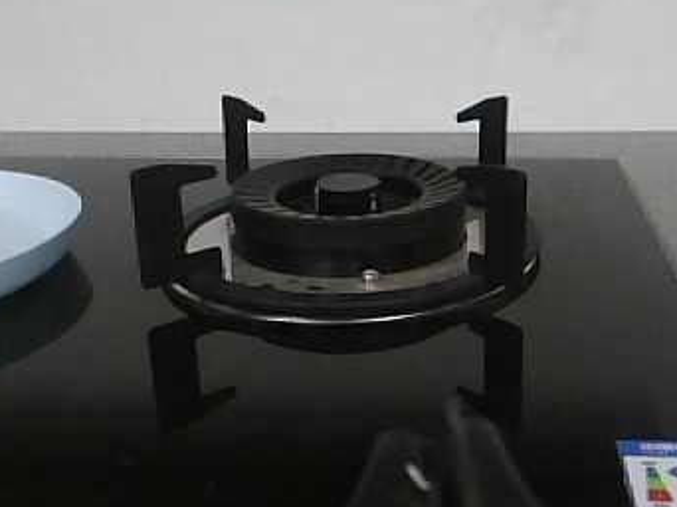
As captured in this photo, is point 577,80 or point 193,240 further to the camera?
point 577,80

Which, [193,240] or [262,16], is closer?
[193,240]

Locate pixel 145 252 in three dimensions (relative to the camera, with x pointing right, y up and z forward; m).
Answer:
(-0.077, 0.001, 0.402)

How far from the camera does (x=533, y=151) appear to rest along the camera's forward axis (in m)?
0.656

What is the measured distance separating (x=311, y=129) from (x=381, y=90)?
6.1 centimetres

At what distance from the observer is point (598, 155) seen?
0.638 meters

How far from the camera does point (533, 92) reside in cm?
70.2

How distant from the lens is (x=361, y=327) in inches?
15.15

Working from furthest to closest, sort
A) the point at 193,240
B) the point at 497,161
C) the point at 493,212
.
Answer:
the point at 497,161 → the point at 193,240 → the point at 493,212

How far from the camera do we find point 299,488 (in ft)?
0.935

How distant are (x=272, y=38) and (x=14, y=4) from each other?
7.40 inches

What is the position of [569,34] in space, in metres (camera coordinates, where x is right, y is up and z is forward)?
(0.164, 0.156, 0.682)

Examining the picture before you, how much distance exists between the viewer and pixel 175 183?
0.391 metres

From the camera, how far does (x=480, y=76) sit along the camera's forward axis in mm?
703

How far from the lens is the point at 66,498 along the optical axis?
0.289 metres

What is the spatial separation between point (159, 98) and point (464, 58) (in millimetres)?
230

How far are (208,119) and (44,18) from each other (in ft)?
0.446

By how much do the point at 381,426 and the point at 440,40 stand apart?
1.445ft

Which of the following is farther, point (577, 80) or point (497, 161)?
point (577, 80)

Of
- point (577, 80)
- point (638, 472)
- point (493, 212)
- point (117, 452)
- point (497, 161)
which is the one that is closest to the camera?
point (638, 472)

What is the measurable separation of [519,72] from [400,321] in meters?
0.368

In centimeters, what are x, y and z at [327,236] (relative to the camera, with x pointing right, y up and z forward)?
(-0.4, 0.7, 41.0)

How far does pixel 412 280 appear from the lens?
0.405 meters
